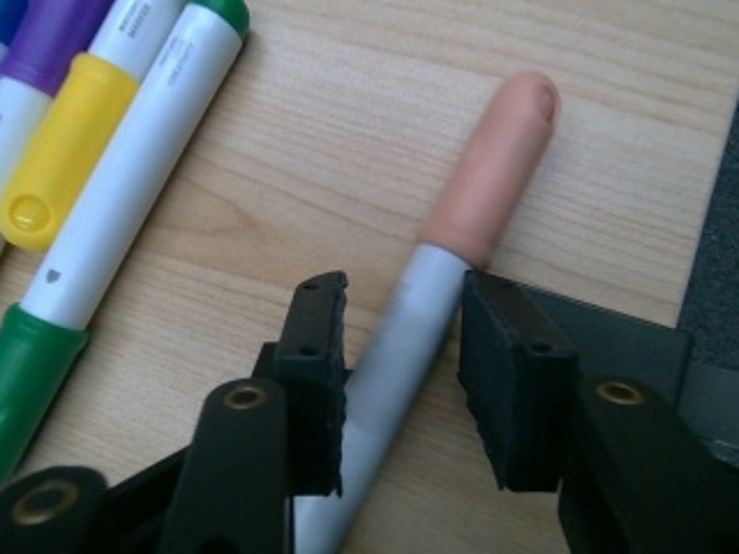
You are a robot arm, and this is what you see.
Using depth, how far is the spot at pixel x=225, y=84 from the peach cap @ x=493, y=174 (m)? -> 0.073
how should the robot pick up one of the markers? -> grip it gently across the barrel
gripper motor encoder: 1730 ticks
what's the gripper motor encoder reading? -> the gripper motor encoder reads 1730 ticks.
What's the length of the vector from the spot at pixel x=271, y=190 to the spot at pixel x=696, y=294 (m)? -> 0.810
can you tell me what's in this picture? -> a black gripper is open around a white marker with a peach cap on a light wood surface, with more colorful markers off to the left.
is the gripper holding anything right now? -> doesn't look like it, jaws are open
